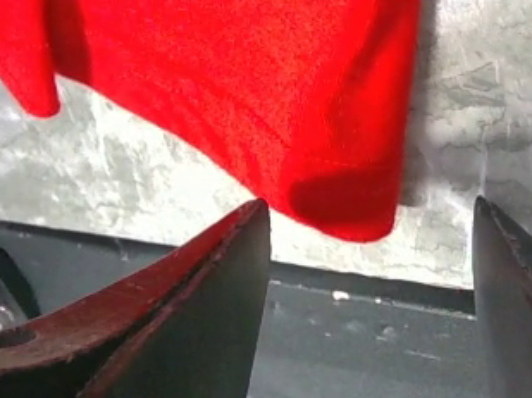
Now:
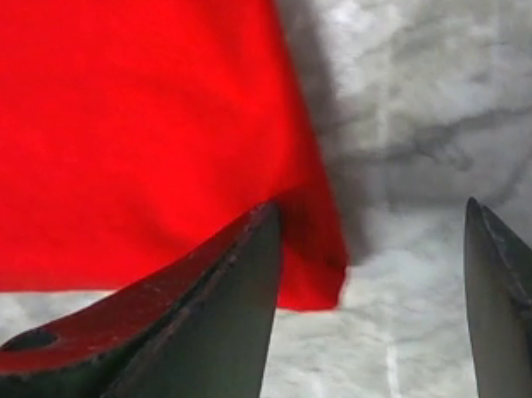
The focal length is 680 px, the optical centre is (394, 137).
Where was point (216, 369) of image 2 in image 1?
on the gripper
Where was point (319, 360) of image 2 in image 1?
out of view
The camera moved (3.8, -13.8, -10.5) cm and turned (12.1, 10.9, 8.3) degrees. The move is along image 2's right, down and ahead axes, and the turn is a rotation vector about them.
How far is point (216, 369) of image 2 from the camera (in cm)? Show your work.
Same point in image 1: it moves with the camera, so can't triangulate
Depth by eye ≈ 9.7 cm
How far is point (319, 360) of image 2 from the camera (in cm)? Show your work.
Same point in image 1: out of view, so can't triangulate
Depth by eye ≈ 18.3 cm
